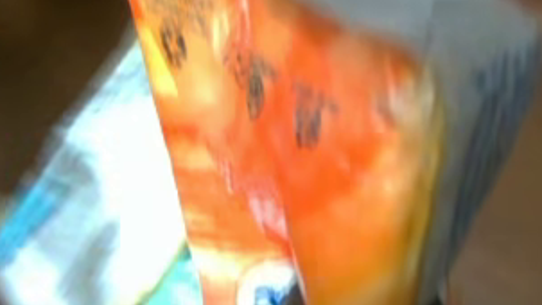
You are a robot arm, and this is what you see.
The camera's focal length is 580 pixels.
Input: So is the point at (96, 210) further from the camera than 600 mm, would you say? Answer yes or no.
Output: No.
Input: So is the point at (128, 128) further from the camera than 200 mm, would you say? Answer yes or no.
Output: Yes.
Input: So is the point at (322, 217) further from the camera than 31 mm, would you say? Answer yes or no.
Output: Yes.
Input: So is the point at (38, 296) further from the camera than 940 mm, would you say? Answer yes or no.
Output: No.
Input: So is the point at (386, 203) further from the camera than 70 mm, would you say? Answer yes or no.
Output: No.
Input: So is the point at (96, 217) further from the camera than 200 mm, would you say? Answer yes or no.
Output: Yes.
